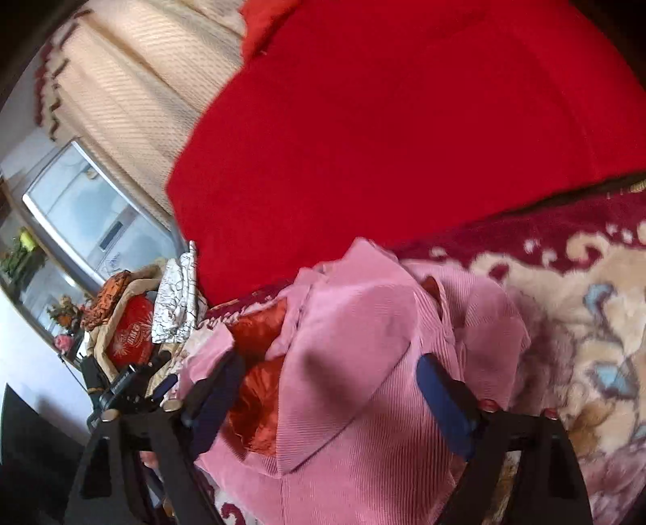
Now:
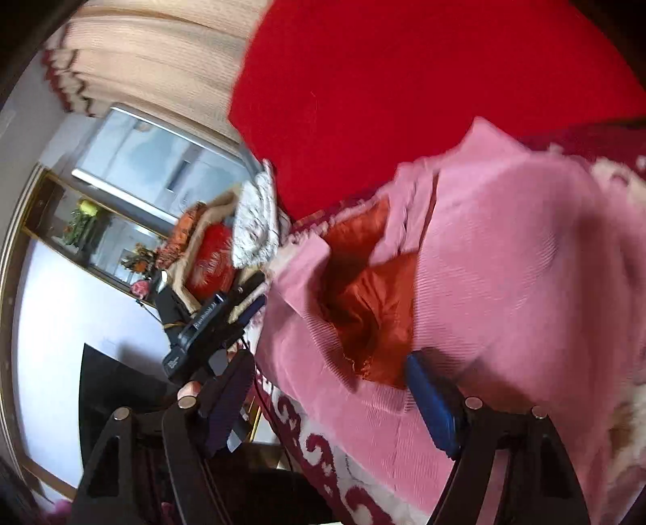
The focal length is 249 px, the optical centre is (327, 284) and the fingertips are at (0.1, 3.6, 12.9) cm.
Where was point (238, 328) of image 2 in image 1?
[154, 404]
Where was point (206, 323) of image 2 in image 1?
[120, 389]
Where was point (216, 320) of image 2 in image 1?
[131, 388]
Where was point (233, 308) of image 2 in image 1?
[149, 386]
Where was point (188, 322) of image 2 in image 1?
[106, 387]
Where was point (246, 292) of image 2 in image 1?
[155, 367]
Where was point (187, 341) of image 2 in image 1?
[106, 404]
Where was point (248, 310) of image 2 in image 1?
[161, 387]
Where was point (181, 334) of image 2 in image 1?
[101, 397]
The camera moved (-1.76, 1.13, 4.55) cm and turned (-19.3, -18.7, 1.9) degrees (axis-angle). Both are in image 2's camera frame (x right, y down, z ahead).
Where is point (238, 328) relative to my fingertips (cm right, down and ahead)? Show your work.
Same point in image 1: (154, 404)
Lens distortion: too large to triangulate
Depth by eye ≈ 33.8 cm
Right of the camera ≈ -12.8 cm
Down from the camera ≈ 6.4 cm
Offset = (right, down, depth) − fingertips = (-12.8, 6.4, 33.8) − (0.1, 3.6, 12.9) = (-12.9, 2.8, 20.9) cm
If I closed now, would that point be between the fingertips? no
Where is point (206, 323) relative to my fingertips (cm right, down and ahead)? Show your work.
Same point in image 1: (120, 389)
Lens distortion: too large to triangulate
Depth by eye ≈ 25.5 cm
Right of the camera ≈ -13.7 cm
Down from the camera ≈ 4.4 cm
Offset = (right, down, depth) − fingertips = (-13.7, 4.4, 25.5) − (0.1, 3.6, 12.9) = (-13.8, 0.8, 12.6) cm
If I closed now, would that point be between the fingertips? no
